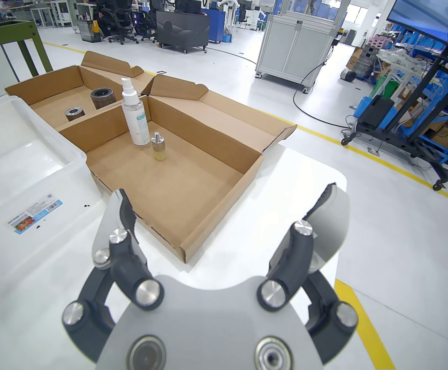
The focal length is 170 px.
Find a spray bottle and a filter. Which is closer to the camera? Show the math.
Spray bottle: at (133, 105), depth ≈ 32.1 cm
Filter: at (103, 96), depth ≈ 38.2 cm
Compare the depths: 32.1 < 38.2
Closer: spray bottle
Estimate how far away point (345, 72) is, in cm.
305.3
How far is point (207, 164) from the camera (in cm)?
37.8
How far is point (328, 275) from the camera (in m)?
0.247
